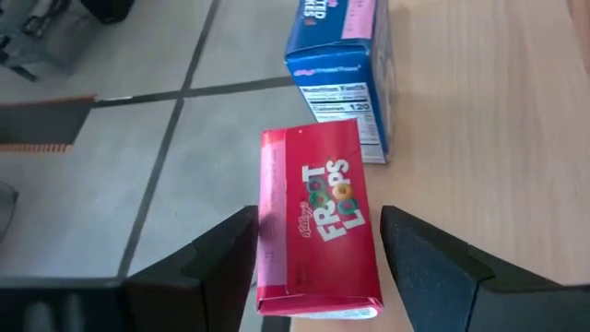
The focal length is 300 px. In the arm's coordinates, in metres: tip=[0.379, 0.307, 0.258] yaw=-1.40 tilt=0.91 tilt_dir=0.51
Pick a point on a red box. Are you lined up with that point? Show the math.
Red box: pixel (318, 220)
Spot straight below the gripper: (324, 220)
Gap right in the picture ≈ 0.000 m
Gap up in the picture ≈ -0.003 m
Picture right, in the arm's axes = (cos(yaw), sin(yaw)) = (cos(-1.40), sin(-1.40)) = (0.170, -0.985)
Picture up, in the arm's axes = (-sin(yaw), cos(yaw)) = (0.985, 0.170)
Move = gap right × picture right + gap up × picture up = 0.000 × (0.170, -0.985) + (-0.003) × (0.985, 0.170) = (-0.003, -0.001) m
Goal = tip + move = (0.379, 0.307) + (-0.003, -0.001) = (0.376, 0.306) m
Distance to move = √((-0.003)² + (-0.001)²) = 0.003 m
Lined up (within 0.02 m)? 0.003 < 0.02, so yes
